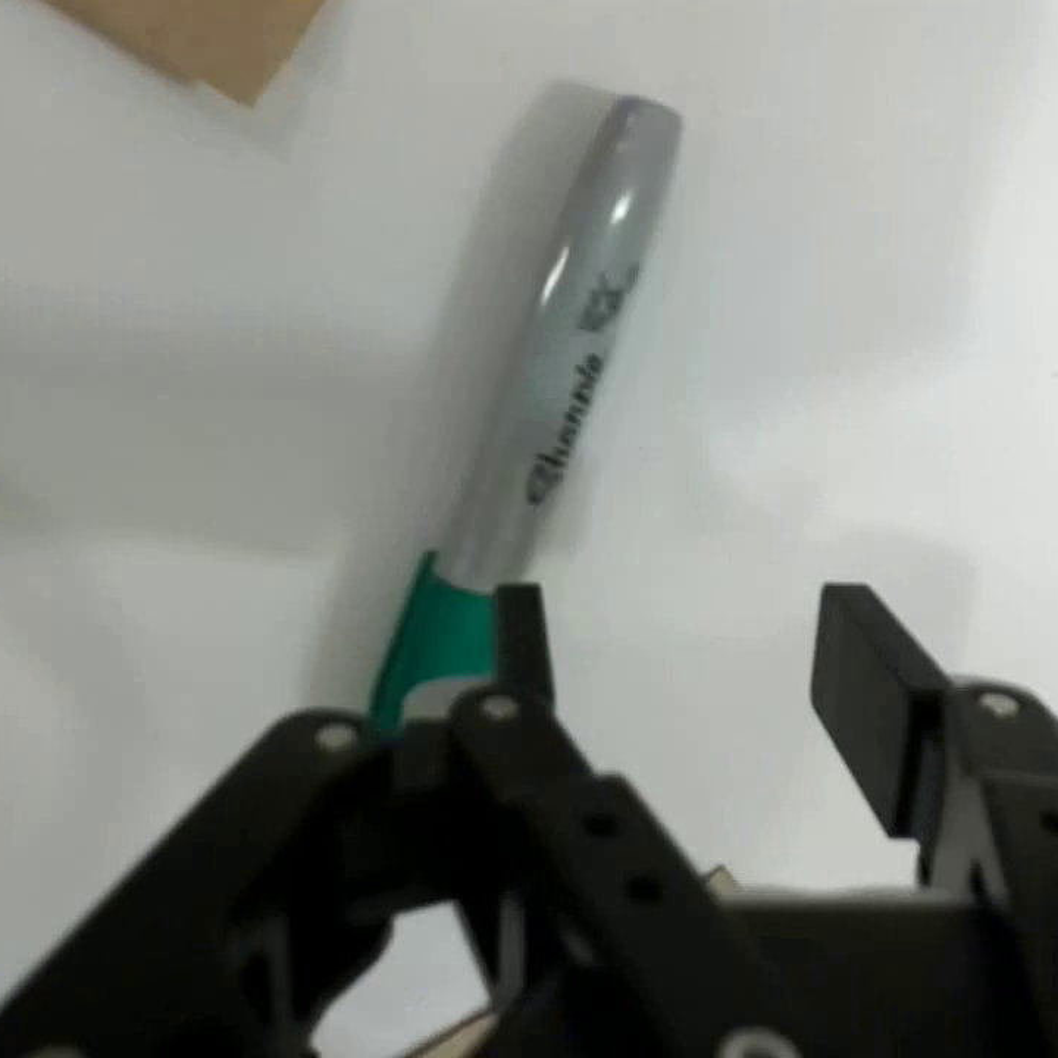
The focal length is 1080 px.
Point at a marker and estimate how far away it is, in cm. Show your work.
Pixel: (438, 659)
Edge pixels: (499, 409), (578, 440)
Size in the image = √((578 - 499)² + (440 - 409)²) = 85 px
True size ≈ 1.5 cm
Distance = focal length × true size / size in the image = 1080 × 1.5 / 85 = 19.1 cm
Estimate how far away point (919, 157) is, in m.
0.178
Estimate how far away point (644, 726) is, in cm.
22.0
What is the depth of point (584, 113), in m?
0.172
